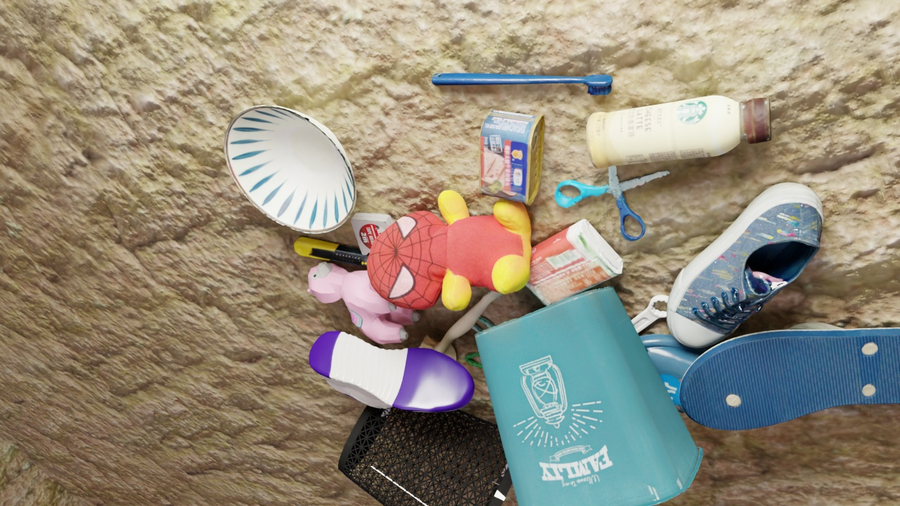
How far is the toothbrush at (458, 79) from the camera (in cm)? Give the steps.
Edge pixels: (431, 82), (611, 85)
True span parallel to the image plane ~ 18.5 cm
Span in pixels = sqrt((611 - 431)**2 + (85 - 82)**2) = 180 px
Focal length ~ 650 px
Distance = focal length * true span / span in pixels = 650 * 18.5 / 180 = 66.8 cm
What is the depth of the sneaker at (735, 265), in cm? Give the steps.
Edge pixels: (674, 337), (817, 196)
True span parallel to the image plane ~ 21.3 cm
Span in pixels = sqrt((817 - 674)**2 + (337 - 196)**2) = 201 px
Distance = focal length * true span / span in pixels = 650 * 21.3 / 201 = 68.9 cm
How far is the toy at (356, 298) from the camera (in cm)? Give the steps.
Edge pixels: (312, 267), (406, 339)
True span parallel to the image plane ~ 17.2 cm
Span in pixels = sqrt((406 - 312)**2 + (339 - 267)**2) = 118 px
Distance = focal length * true span / span in pixels = 650 * 17.2 / 118 = 94.7 cm
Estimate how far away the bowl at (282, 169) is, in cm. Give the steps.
Edge pixels: (230, 169), (352, 169)
True span parallel to the image plane ~ 15.1 cm
Span in pixels = 352 - 230 = 122 px
Distance = focal length * true span / span in pixels = 650 * 15.1 / 122 = 80.5 cm
